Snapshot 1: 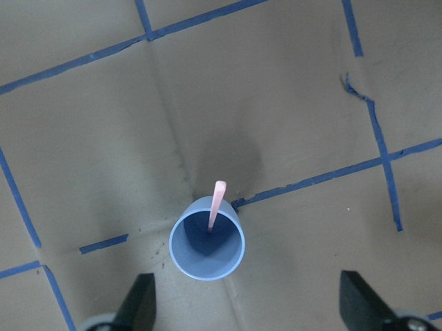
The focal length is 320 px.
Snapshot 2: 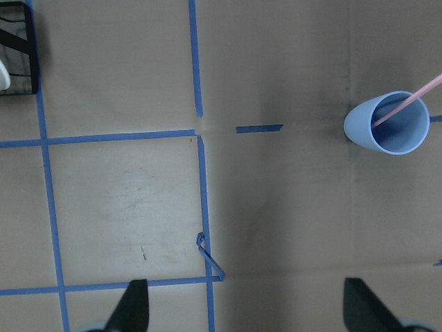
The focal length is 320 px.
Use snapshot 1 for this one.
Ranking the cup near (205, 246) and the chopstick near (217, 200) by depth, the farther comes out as the cup.
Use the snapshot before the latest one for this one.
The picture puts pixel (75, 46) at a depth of 40.5 centimetres.
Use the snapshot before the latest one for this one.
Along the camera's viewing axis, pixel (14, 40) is 40.6 centimetres out.
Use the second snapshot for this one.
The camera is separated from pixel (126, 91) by 48.7 centimetres.
